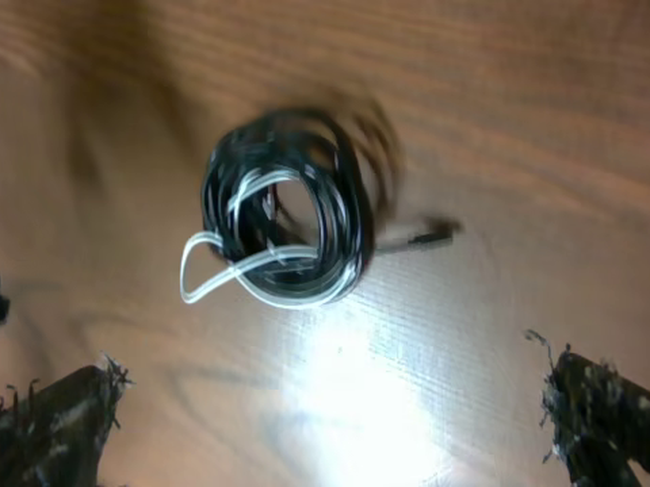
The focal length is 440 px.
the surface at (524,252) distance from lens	25.8 centimeters.
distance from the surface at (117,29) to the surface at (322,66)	17.8 centimeters.
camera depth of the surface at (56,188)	38.7 centimeters.
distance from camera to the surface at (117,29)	33.8 centimeters.
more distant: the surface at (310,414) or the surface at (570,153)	The surface at (310,414).
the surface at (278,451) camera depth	34.2 centimeters.
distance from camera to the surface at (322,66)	28.4 centimeters.
